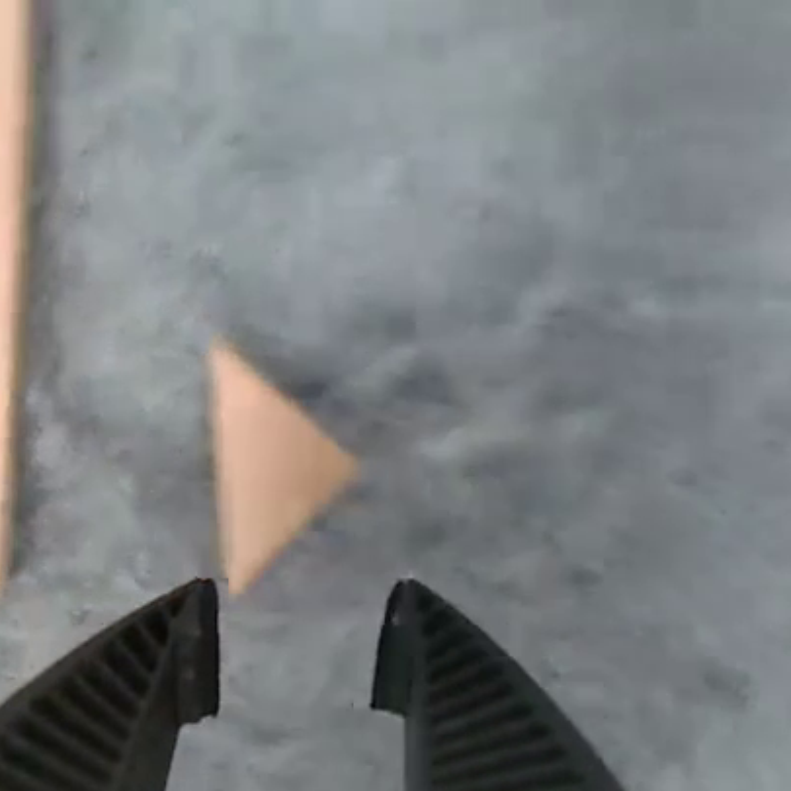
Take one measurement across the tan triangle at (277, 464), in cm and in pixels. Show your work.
Physical size ≈ 2.5 cm
Endpoints: (215, 468), (353, 461)
Size in the image = √((353 − 215)² + (468 − 461)²) = 138 px
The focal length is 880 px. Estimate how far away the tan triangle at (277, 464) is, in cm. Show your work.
Depth = focal length × physical size ÷ size in the image = 880 × 2.5 ÷ 138 = 15.9 cm
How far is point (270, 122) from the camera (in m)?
0.161
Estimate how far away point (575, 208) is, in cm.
16.7
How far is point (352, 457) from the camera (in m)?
0.156
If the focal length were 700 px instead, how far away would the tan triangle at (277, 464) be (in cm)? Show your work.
Depth = focal length × physical size ÷ size in the image = 700 × 2.5 ÷ 138 = 12.7 cm
